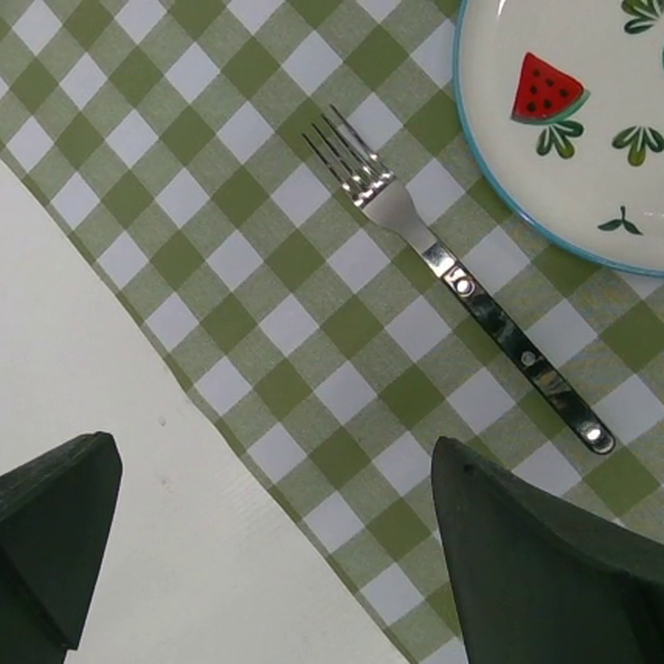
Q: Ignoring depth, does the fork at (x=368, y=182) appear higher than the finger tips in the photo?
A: Yes.
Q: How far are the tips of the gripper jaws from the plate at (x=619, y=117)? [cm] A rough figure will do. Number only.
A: 24
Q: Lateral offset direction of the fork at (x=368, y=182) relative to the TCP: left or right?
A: right
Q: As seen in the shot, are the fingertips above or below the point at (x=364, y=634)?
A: Above.
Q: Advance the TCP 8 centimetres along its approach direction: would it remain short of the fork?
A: Yes.
